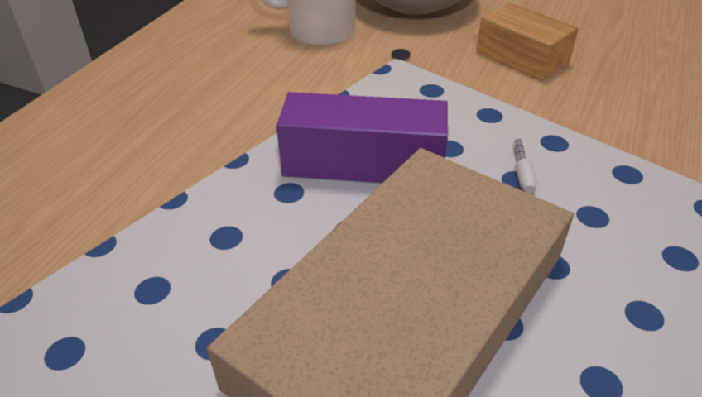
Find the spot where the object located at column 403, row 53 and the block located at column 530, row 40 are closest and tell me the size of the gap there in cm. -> 6 cm
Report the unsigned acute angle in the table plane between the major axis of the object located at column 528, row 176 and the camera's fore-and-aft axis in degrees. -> 3°
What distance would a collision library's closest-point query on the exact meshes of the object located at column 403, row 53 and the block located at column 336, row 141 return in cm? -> 14 cm
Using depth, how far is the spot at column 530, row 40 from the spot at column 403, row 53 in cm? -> 12 cm
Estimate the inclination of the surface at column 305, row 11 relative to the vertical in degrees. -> 0°
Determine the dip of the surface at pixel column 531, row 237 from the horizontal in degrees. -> 0°
